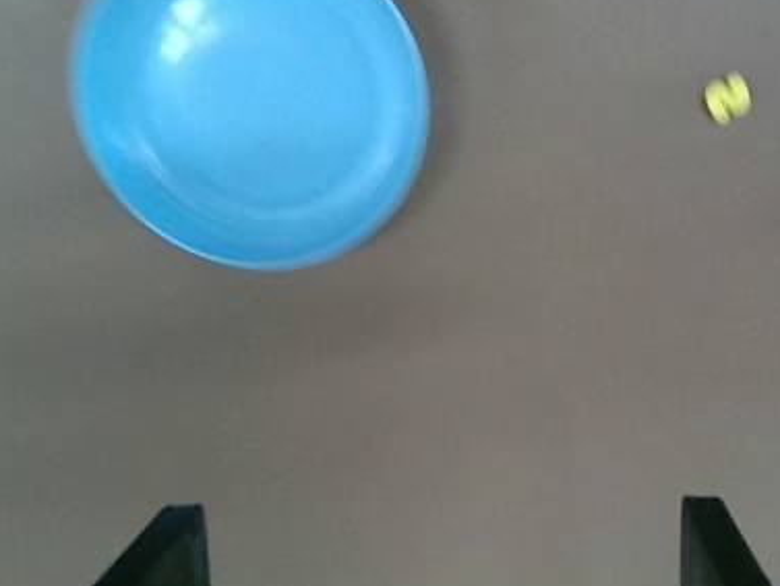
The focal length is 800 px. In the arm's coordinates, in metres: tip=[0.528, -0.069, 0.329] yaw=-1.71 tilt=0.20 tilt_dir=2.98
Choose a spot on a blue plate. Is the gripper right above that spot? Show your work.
Blue plate: at (251, 88)
Going straight down, the gripper lands at: (482, 159)
Error right in the picture ≈ -0.135 m
Error up in the picture ≈ 0.046 m
Picture right, in the arm's axes = (cos(yaw), sin(yaw)) = (cos(-1.71), sin(-1.71)) = (-0.139, -0.990)
Picture up, in the arm's axes = (-sin(yaw), cos(yaw)) = (0.990, -0.139)
Move = error right × picture right + error up × picture up = -0.135 × (-0.139, -0.990) + 0.046 × (0.990, -0.139) = (0.064, 0.127) m
New position = tip + move = (0.528, -0.069) + (0.064, 0.127) = (0.592, 0.058) m
Length of the move = √(0.064² + 0.127²) = 0.142 m
Lined up (within 0.02 m)? 0.142 ≥ 0.02, so no
